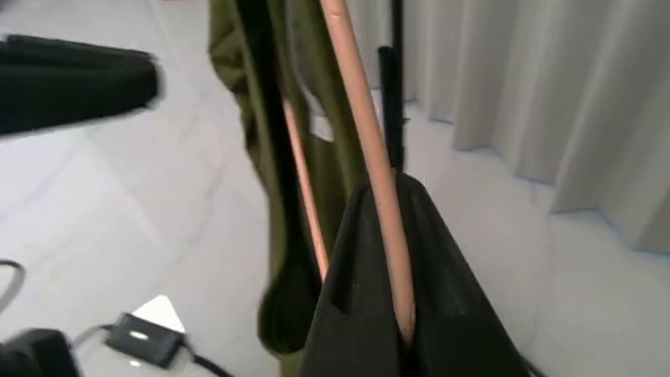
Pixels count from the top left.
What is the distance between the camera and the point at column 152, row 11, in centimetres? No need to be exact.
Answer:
276 centimetres.
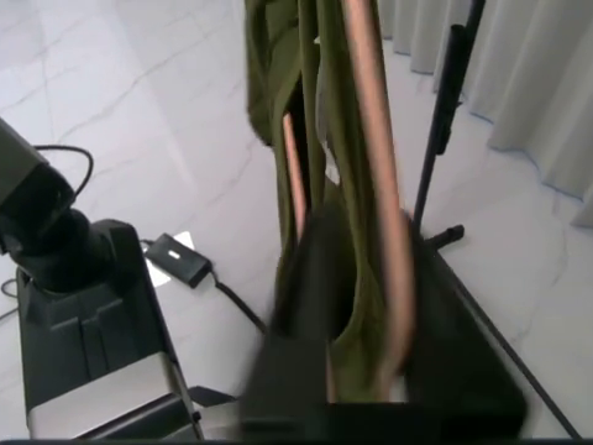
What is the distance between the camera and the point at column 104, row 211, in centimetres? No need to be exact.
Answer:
147 centimetres.
